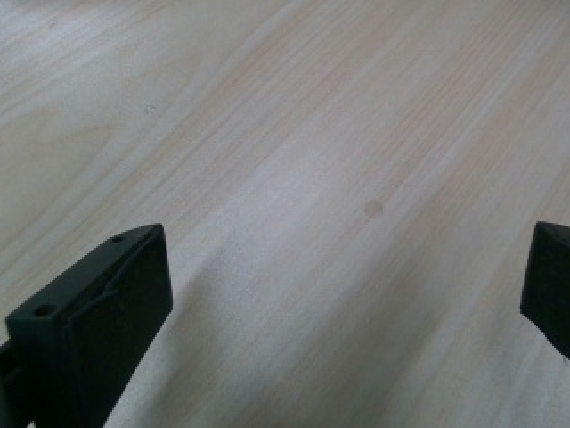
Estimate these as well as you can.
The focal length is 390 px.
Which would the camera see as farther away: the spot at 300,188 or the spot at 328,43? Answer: the spot at 328,43
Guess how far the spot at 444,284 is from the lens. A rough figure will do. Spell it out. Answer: twelve centimetres
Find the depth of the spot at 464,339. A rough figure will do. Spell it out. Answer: eleven centimetres
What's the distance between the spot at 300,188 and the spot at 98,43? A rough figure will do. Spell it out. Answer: nine centimetres
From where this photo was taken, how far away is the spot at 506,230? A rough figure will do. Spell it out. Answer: twelve centimetres
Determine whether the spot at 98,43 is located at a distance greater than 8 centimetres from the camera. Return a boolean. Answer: true
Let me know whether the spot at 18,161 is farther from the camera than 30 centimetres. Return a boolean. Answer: false
